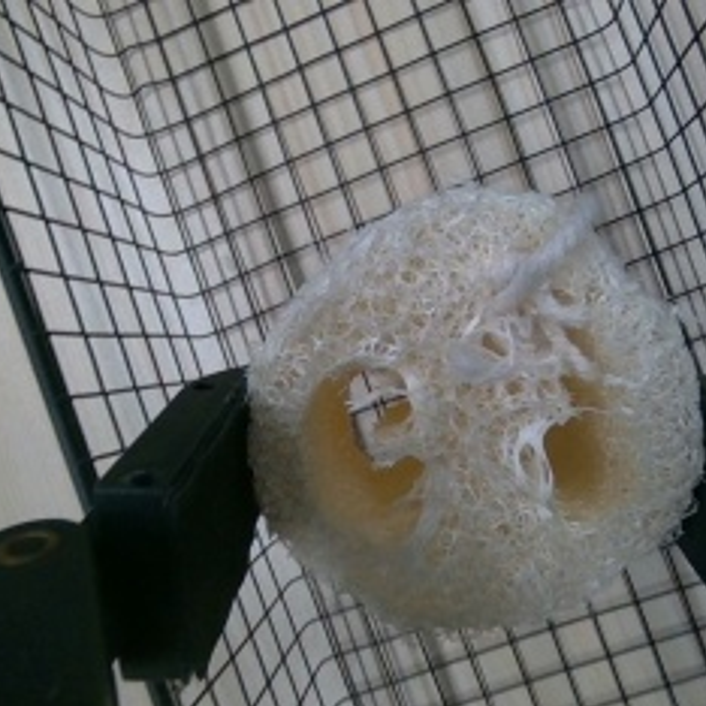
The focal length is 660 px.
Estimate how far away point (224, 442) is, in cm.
7.9
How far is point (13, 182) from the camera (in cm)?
20.9
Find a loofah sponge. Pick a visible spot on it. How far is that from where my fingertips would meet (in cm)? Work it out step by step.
Where the fingertips would meet: at (449, 399), depth ~ 11.2 cm
Loofah sponge: at (475, 448), depth ~ 8.0 cm
Ahead = object depth - fingertip depth = 8.0 - 11.2 = -3.2 cm
Right of the fingertips ~ 0.1 cm
Down from the fingertips ~ 0.4 cm
Total distance = sqrt(ahead**2 + right**2 + down**2) = sqrt((-3.2)**2 + 0.1**2 + 0.4**2) = 3.2 cm
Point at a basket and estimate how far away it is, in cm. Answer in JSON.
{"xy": [191, 134], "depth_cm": 20.2}
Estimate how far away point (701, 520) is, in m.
0.087
